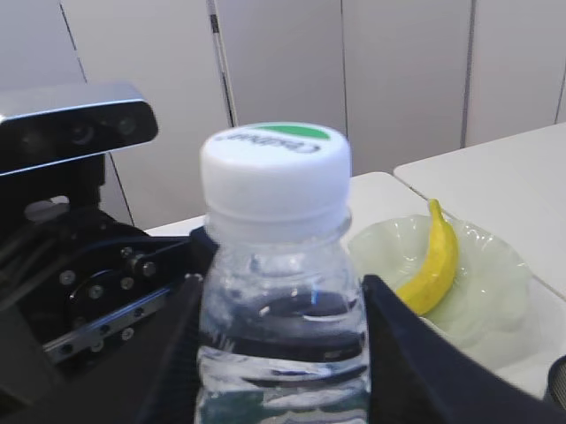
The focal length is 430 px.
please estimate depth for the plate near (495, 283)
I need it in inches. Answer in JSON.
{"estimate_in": 21.7}
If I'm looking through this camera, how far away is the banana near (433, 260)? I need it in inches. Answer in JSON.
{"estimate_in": 22.6}
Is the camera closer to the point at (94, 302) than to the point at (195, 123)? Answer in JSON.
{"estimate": true}
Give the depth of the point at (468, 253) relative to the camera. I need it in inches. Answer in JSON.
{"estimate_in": 23.5}
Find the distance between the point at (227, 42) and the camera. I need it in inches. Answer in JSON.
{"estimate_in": 47.5}
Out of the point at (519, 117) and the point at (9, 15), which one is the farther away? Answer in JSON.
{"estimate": "point at (519, 117)"}
